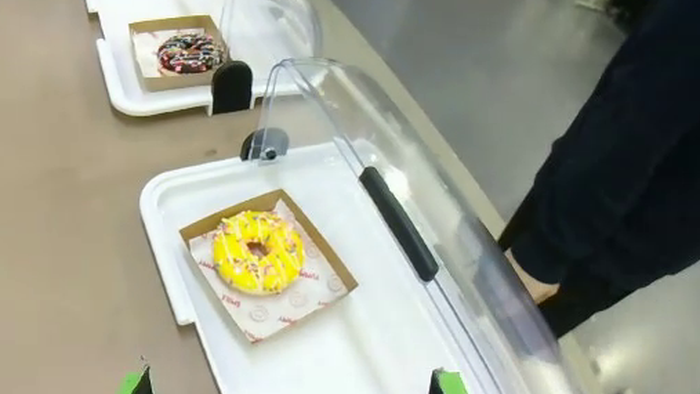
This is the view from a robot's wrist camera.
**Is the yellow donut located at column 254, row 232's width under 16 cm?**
yes

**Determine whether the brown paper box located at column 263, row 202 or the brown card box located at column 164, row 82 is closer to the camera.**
The brown paper box is closer.

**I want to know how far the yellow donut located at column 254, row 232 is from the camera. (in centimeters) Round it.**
The yellow donut located at column 254, row 232 sits about 51 cm away.

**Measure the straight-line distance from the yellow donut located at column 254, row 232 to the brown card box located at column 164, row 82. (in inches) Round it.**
Around 10 in.

